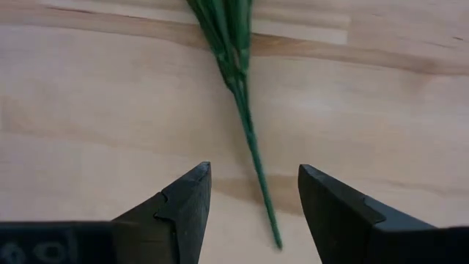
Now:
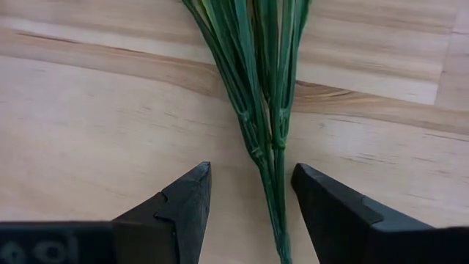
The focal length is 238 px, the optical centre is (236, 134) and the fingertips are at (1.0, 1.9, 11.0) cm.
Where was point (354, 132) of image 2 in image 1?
[294, 65]
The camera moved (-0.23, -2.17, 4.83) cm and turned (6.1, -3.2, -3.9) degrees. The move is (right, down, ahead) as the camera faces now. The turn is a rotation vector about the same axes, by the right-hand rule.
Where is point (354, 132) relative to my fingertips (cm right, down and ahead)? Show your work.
Same point in image 1: (294, 65)
Lens distortion: small
With the camera's turn undone = (294, 65) rotated by (-6.1, 3.2, 3.9) degrees = (310, 95)
Parallax in x = 310 - 354 = -44 px
Pixels from centre = 310 - 236 = 74 px
Depth = (focal length * move right - pixels from centre * move ahead) / parallax = (238 * (-0.23) - 74 * 4.83) / (-44) = (-54.74 - 357.42) / (-44) = -412.16 / (-44) = 9.4 cm
Right of the camera = (x - centre x) * depth / focal length = (354 - 236) * 9.4 / 238 = 4.7 cm
Down from the camera = (y - centre y) * depth / focal length = (132 - 134) * 9.4 / 238 = -0.1 cm
From the fingertips = (right, down, depth) - fingertips = (4.7, -0.1, 9.4) - (1.0, 1.9, 11.0) = (3.7, -2.0, -1.6) cm
Would the fingertips close on that exact spot? no
